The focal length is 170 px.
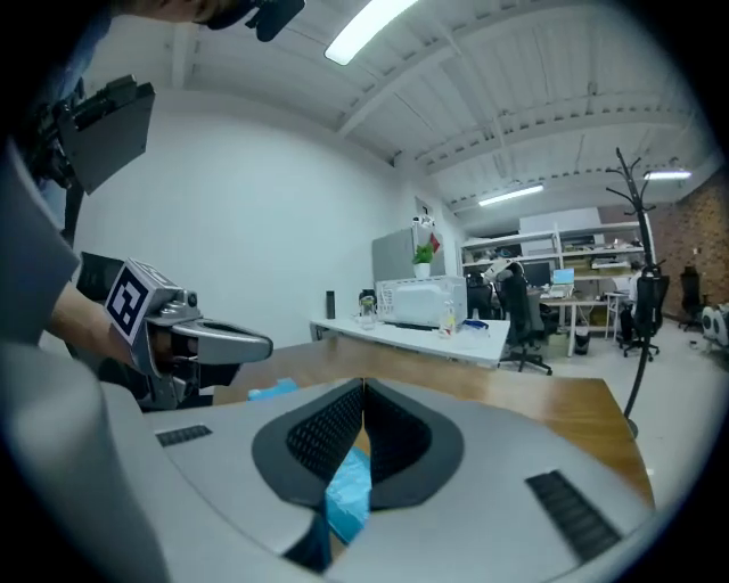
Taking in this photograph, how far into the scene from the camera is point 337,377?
435 millimetres

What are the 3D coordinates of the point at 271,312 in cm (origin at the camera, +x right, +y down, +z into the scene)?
(-63.6, 16.3, 110.2)

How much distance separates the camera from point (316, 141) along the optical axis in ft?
4.308

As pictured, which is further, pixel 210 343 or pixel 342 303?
pixel 342 303

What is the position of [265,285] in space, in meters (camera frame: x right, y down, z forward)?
(-0.668, -0.027, 1.084)

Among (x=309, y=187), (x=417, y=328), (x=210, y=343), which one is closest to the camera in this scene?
(x=210, y=343)

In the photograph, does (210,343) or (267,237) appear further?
(267,237)

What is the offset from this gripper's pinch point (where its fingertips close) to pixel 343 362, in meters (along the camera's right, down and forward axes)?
(-0.058, 0.190, 0.431)

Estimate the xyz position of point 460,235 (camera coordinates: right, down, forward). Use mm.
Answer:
(2275, -1262, 3580)

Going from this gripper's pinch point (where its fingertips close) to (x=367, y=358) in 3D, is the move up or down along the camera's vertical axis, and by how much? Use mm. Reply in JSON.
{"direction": "down", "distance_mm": 189}

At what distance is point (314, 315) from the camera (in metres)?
1.312

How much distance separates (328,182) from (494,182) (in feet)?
9.952

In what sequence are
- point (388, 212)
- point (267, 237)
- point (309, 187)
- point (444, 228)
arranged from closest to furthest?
point (267, 237) < point (309, 187) < point (388, 212) < point (444, 228)

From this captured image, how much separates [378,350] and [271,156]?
157.7cm

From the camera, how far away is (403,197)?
199.6 centimetres

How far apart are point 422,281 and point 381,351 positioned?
1.306 feet

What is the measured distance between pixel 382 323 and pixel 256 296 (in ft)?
2.776

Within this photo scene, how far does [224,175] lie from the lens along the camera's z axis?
33.89 inches

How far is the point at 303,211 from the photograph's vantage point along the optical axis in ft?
4.150

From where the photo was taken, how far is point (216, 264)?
878mm

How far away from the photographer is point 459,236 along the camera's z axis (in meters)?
3.522

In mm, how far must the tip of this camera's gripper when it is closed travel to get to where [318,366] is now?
468

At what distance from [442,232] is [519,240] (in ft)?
5.769

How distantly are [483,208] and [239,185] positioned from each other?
4243mm

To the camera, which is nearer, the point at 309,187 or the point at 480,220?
the point at 309,187

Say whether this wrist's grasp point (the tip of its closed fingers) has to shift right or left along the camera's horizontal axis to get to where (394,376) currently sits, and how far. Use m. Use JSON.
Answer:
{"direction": "right", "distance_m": 0.091}

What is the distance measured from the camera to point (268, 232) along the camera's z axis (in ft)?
3.588
